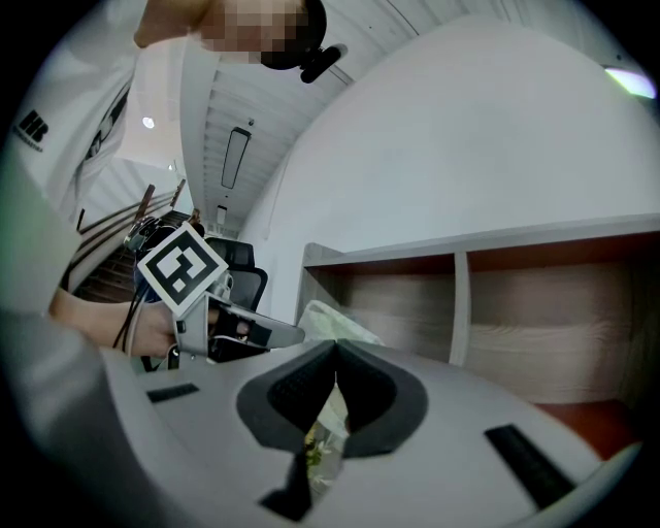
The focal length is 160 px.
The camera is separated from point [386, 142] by 425 mm.
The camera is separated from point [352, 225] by 468 mm.
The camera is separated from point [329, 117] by 931 mm.
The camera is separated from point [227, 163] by 1527 mm.
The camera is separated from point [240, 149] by 1332 mm.
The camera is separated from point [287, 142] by 1654 mm.
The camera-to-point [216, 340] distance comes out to 129 mm.
